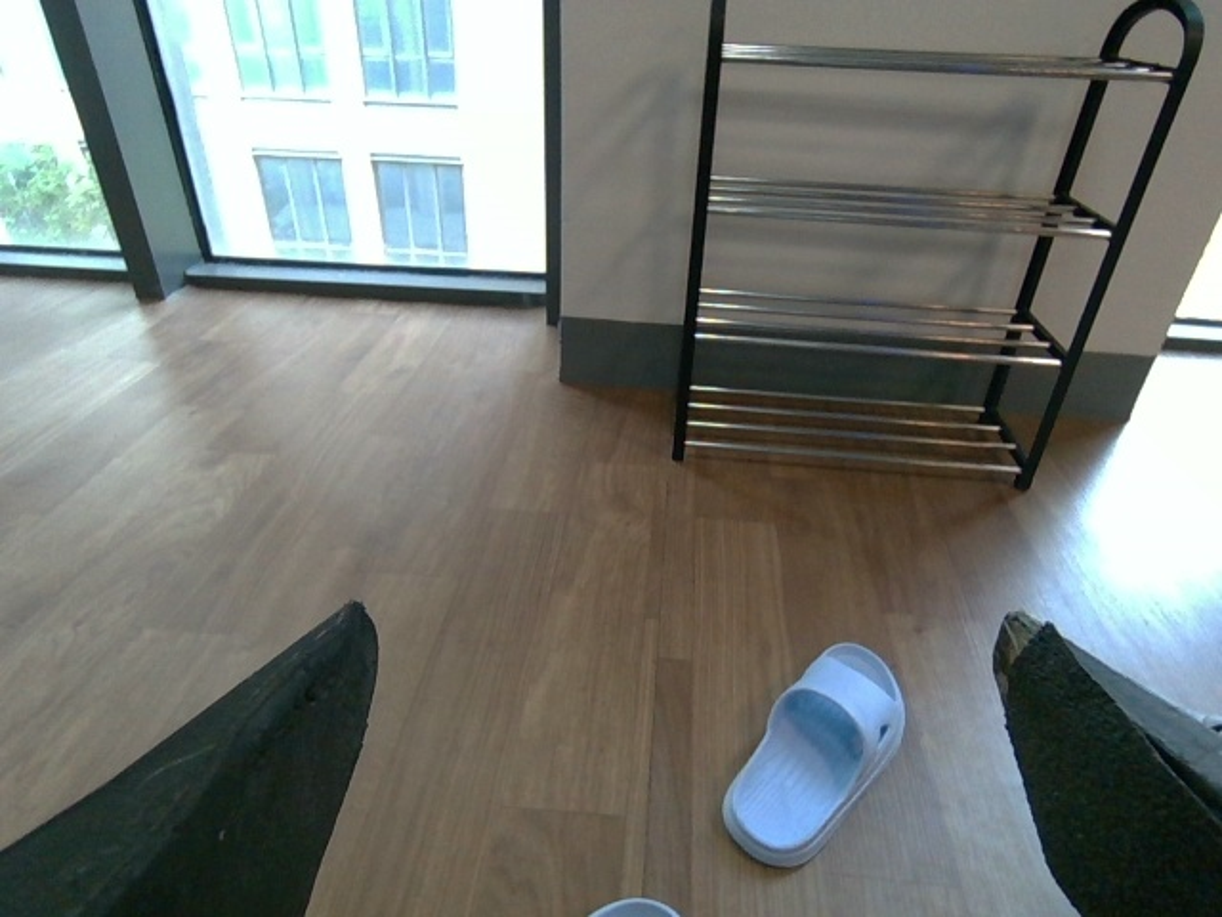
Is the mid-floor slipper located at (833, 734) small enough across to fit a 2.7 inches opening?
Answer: No.
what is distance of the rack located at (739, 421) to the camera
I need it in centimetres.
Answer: 117.7 centimetres.
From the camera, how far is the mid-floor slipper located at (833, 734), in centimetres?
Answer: 65.0 centimetres.
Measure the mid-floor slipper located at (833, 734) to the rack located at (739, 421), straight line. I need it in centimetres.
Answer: 60.6 centimetres.
